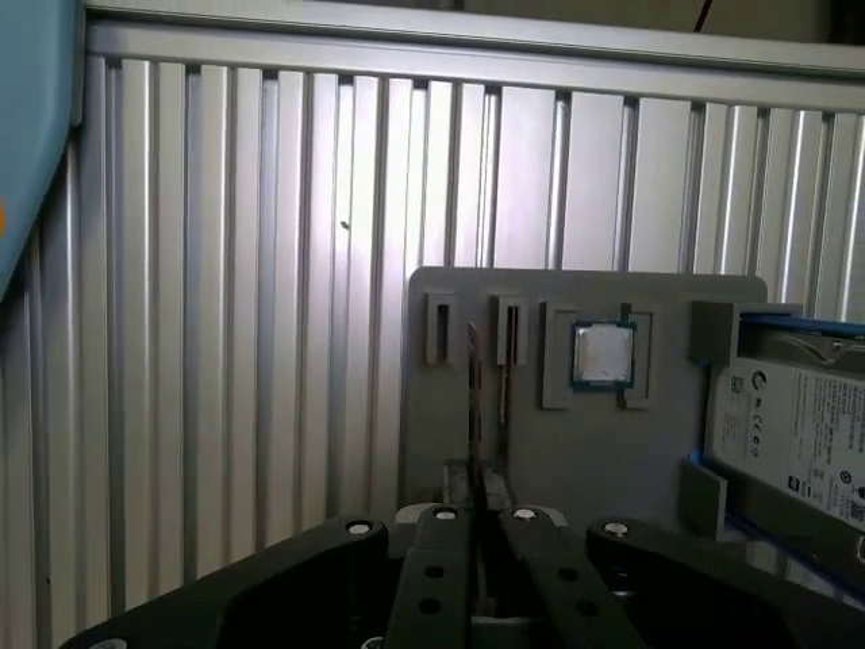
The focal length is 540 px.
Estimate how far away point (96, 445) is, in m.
0.291
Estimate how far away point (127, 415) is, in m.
0.291
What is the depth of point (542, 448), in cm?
30.0
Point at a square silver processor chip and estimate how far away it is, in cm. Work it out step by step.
Location: (602, 345)
Edge pixels: (573, 353), (633, 353)
Size in the image = 633 - 573 = 60 px
True size ~ 3.3 cm
Distance from the camera = focal length * true size / size in the image = 540 * 3.3 / 60 = 29.7 cm
